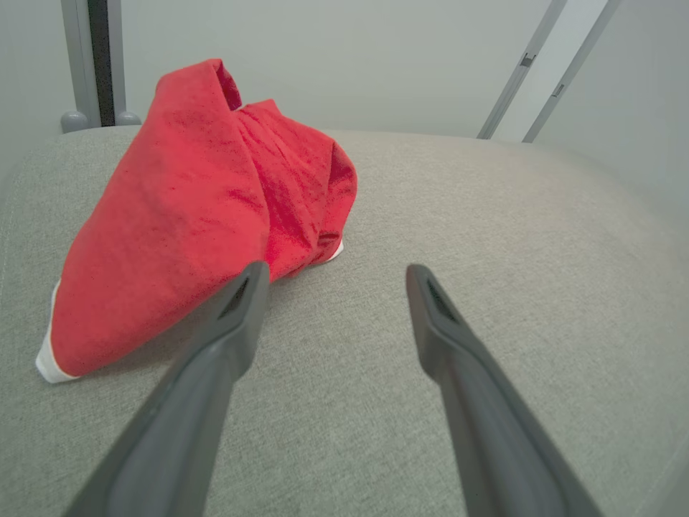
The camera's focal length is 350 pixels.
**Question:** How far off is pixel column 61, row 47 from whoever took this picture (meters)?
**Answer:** 0.493 m.

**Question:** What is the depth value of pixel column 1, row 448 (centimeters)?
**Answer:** 14.9 cm.

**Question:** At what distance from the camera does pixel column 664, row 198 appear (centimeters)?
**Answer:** 80.1 cm.

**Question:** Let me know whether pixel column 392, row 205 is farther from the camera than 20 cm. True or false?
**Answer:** True.

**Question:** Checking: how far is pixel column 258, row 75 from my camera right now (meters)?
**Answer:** 0.675 m.

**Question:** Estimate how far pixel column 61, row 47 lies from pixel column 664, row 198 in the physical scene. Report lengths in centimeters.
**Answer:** 122.4 cm.

